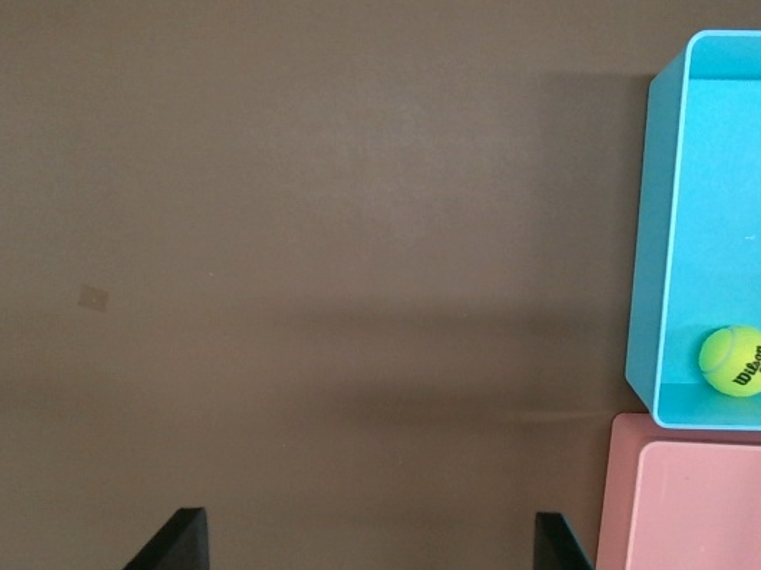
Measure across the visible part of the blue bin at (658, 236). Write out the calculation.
True size ≈ 31.6 cm
Edges: (747, 30), (747, 430)
Size in pixels = 430 - 30 = 400 px
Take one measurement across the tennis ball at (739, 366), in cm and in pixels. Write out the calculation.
True size ≈ 6.6 cm
Edges: (739, 326), (739, 396)
Size in pixels = 396 - 326 = 70 px
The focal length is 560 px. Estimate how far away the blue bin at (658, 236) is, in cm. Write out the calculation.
Distance = focal length · true size / size in pixels = 560 · 31.6 / 400 = 44.2 cm
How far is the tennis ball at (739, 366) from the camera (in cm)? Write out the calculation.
Distance = focal length · true size / size in pixels = 560 · 6.6 / 70 = 52.8 cm
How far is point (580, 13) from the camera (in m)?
0.512
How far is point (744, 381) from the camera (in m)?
0.510
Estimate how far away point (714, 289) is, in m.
0.555
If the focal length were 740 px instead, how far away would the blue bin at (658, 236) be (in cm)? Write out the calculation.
Distance = focal length · true size / size in pixels = 740 · 31.6 / 400 = 58.5 cm
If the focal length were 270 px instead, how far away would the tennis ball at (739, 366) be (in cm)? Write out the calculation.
Distance = focal length · true size / size in pixels = 270 · 6.6 / 70 = 25.5 cm
